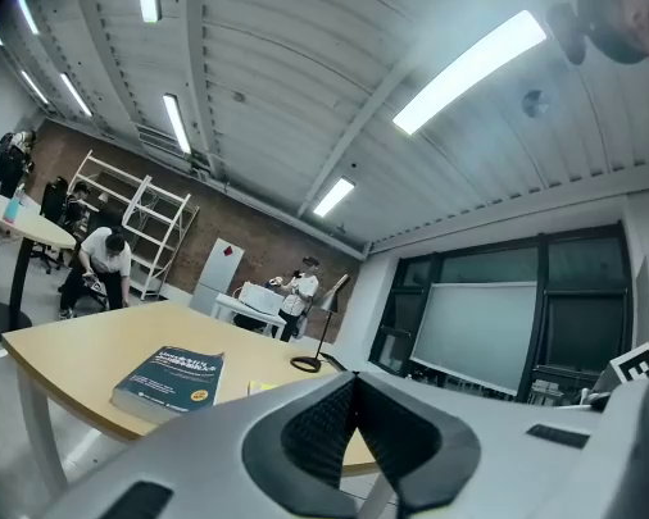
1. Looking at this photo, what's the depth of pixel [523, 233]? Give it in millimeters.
about 1610 mm
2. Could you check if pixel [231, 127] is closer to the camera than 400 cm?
yes
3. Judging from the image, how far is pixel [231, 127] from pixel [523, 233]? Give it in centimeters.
about 412.4 cm
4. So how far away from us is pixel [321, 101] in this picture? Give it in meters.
about 1.701 m
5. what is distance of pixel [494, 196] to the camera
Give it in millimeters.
about 1708 mm
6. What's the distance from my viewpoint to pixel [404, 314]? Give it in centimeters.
about 312.8 cm
